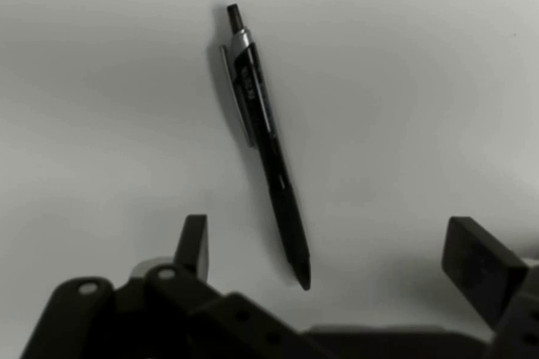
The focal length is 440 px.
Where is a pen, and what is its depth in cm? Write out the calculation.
Location: (273, 160)
Edge pixels: (227, 6), (301, 286)
Size in pixels = sqrt((301 - 227)^2 + (286 - 6)^2) = 290 px
Actual size ≈ 13.9 cm
Depth = focal length * actual size / size in pixels = 440 * 13.9 / 290 = 21.1 cm
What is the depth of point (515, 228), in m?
0.22
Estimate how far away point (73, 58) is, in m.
0.19
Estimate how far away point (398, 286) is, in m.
0.23
